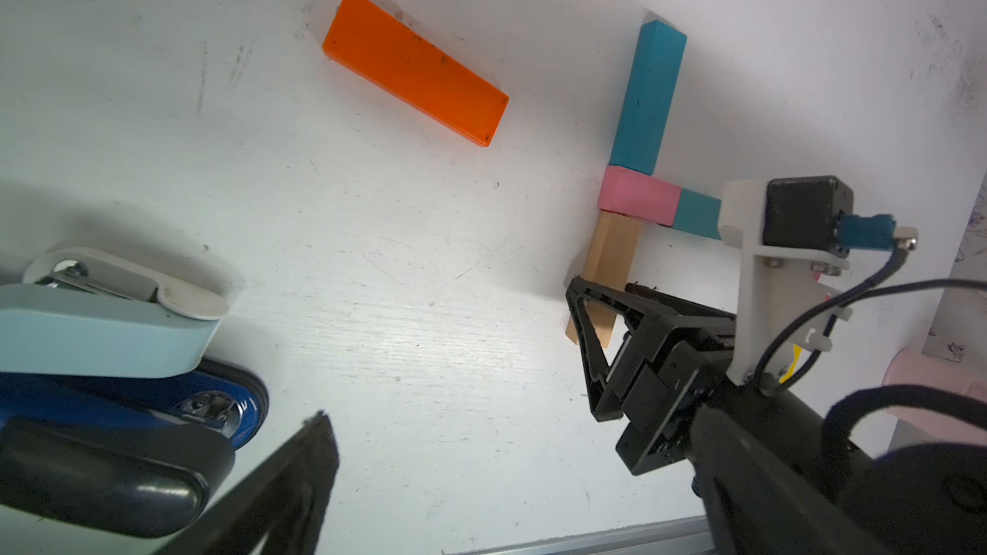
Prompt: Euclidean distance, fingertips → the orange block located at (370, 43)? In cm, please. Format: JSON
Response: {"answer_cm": 16.7}

